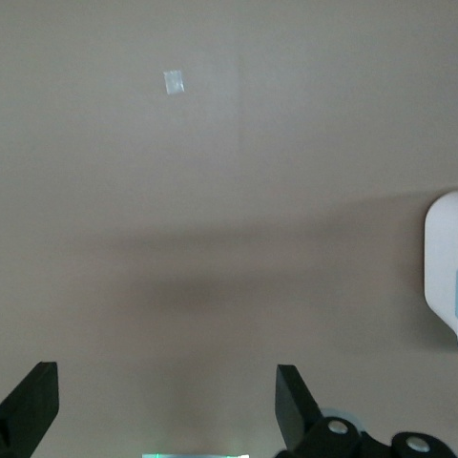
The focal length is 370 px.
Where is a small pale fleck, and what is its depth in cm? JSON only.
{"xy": [173, 76], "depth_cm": 52.3}
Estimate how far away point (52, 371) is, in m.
0.152
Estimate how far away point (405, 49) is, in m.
0.496
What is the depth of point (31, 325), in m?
0.630
